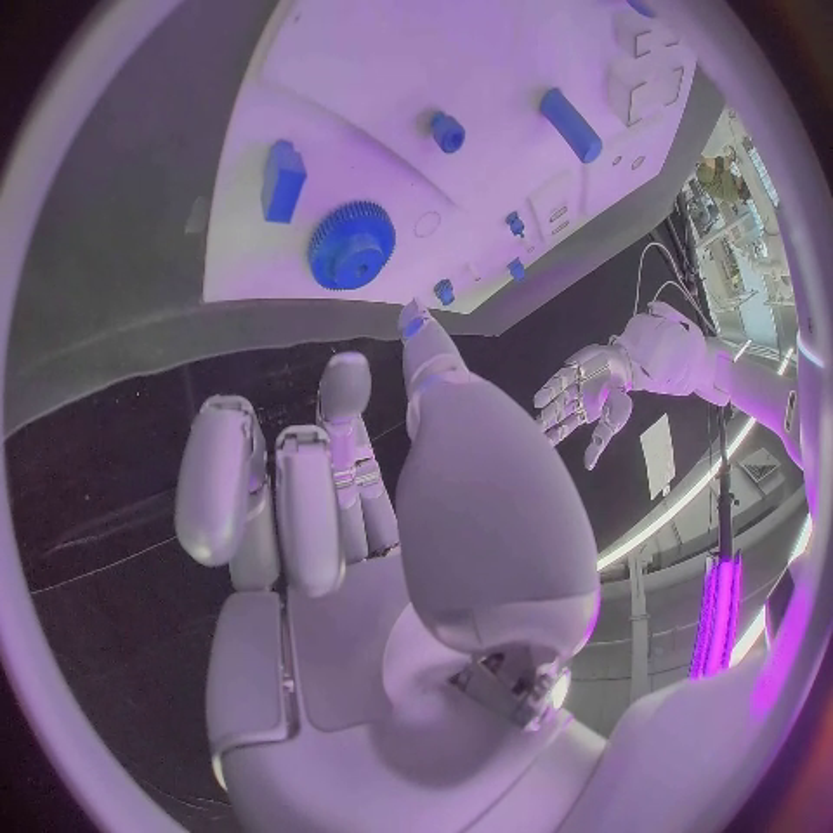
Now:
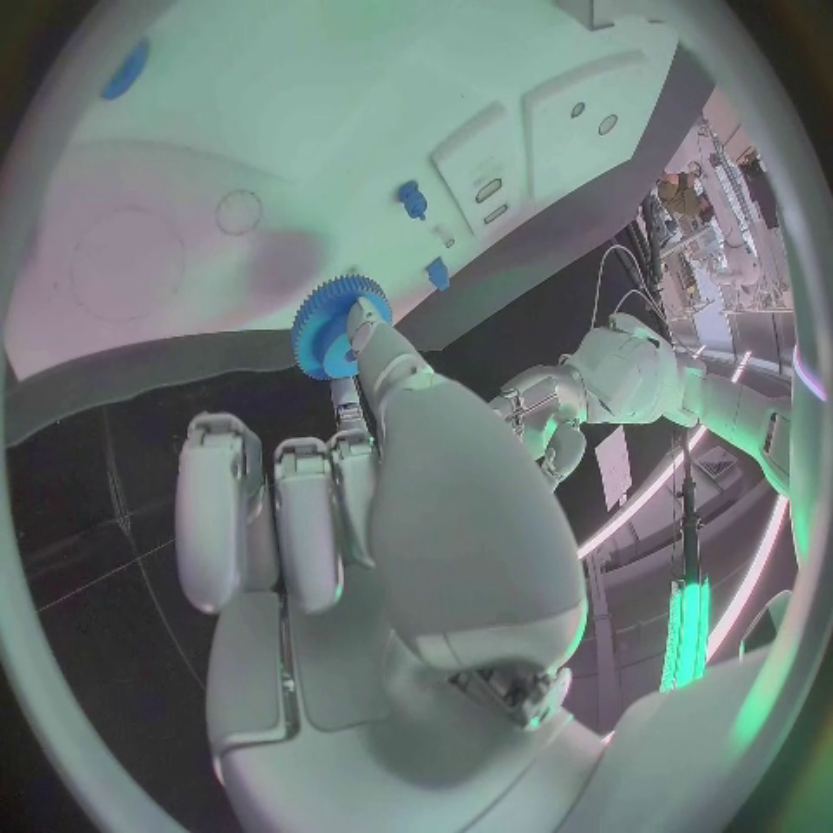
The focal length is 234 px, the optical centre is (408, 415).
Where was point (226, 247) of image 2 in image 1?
[411, 241]
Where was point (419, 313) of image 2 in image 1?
[497, 297]
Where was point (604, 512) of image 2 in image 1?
[648, 501]
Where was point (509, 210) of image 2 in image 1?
[569, 224]
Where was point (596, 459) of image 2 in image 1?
[641, 447]
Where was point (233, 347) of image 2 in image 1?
[374, 314]
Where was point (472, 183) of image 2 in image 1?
[549, 210]
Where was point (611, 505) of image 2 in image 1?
[655, 495]
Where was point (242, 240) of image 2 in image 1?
[420, 238]
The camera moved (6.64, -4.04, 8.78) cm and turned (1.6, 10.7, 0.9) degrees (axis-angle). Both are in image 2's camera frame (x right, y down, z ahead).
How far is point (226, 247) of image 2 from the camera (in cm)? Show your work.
Match in image 1: (411, 241)
Lens distortion: too large to triangulate
Depth by eye ≈ 9.3 cm
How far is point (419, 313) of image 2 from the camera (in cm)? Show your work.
Match in image 1: (497, 297)
Lens distortion: too large to triangulate
Depth by eye ≈ 36.6 cm
